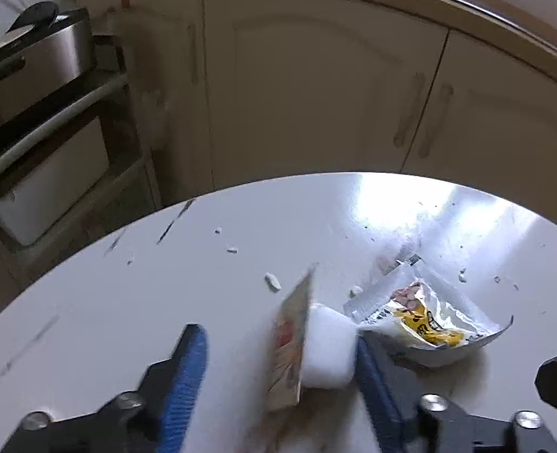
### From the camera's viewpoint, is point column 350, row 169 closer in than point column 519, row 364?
Nope

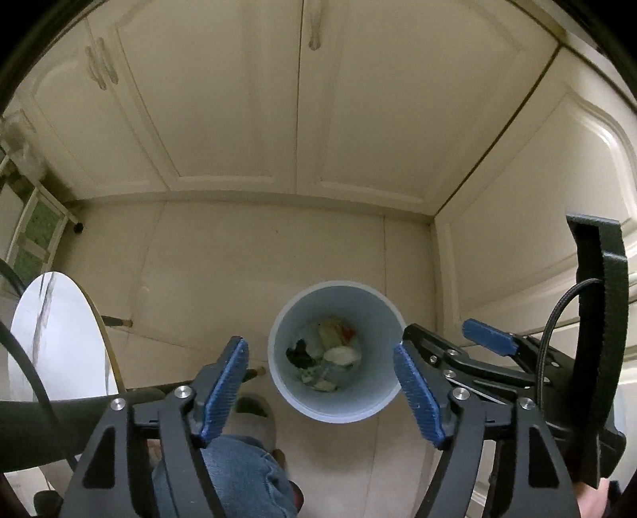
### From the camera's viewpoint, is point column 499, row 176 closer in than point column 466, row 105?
Nope

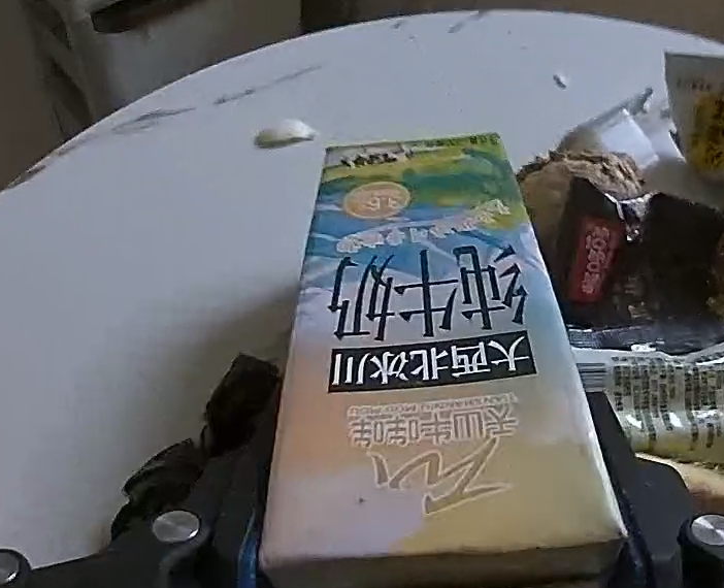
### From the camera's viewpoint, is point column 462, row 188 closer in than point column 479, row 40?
Yep

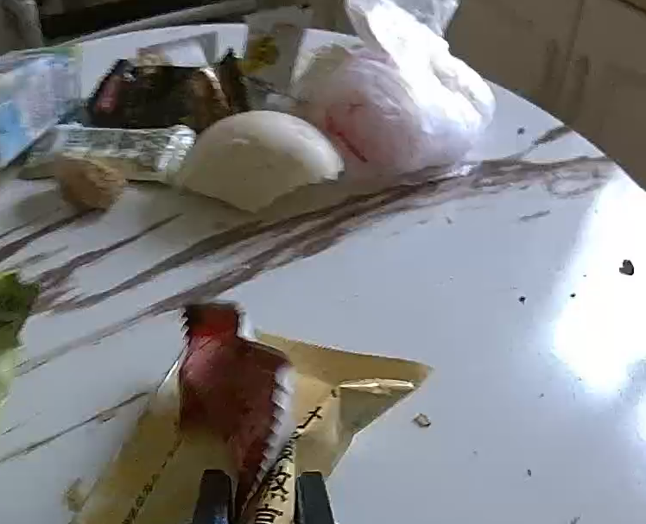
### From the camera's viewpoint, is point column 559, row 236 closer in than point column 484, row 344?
Nope

